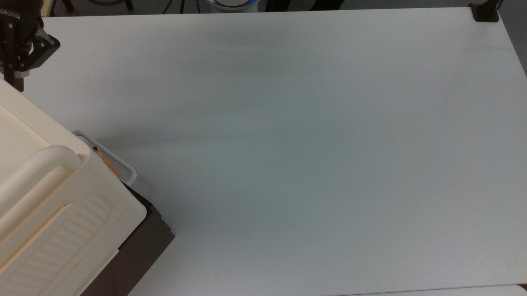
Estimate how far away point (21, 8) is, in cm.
46.8
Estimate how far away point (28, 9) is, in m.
0.475
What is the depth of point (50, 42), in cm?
49.9
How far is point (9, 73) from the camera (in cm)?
51.9
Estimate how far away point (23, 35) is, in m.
0.492
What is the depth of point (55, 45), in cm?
50.8
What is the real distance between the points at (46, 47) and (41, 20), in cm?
4.0
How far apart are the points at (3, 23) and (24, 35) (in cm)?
3.0
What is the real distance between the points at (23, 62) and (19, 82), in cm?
3.8
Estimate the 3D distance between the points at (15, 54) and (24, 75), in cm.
4.0
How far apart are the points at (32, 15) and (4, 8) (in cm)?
3.6
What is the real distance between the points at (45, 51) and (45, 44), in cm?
1.1
